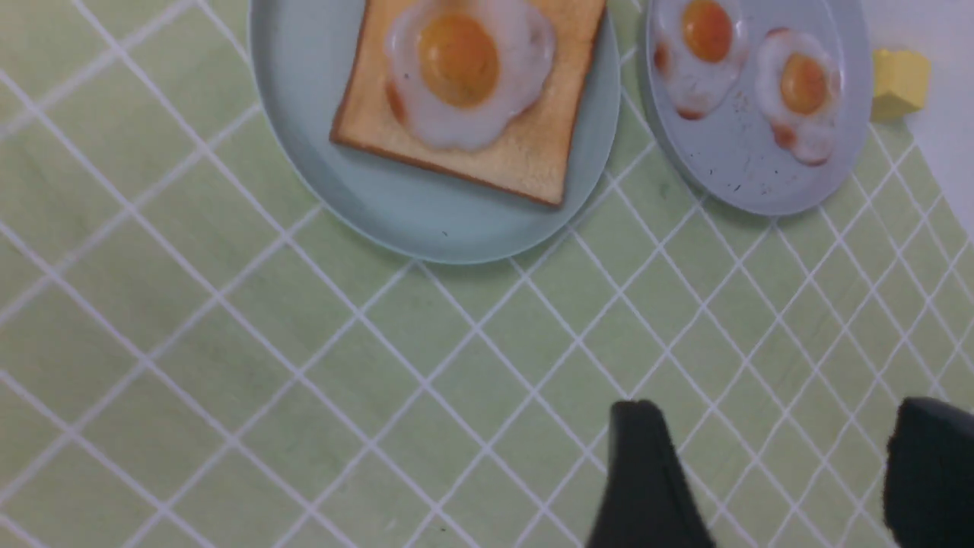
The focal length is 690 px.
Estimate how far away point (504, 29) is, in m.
0.32
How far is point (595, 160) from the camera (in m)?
0.38
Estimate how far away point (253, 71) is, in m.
0.30
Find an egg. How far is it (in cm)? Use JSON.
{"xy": [463, 69], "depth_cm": 31.0}
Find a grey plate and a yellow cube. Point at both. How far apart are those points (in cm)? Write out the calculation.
Grey plate: at (746, 167), depth ≈ 44.9 cm
Yellow cube: at (899, 81), depth ≈ 47.0 cm
Offset in the image plane ≈ 12.7 cm
Depth offset = 47.0 − 44.9 = 2.1 cm
Straight-line distance = √(offset in the image plane² + depth offset²) = √(12.7² + 2.1²) = 12.9 cm
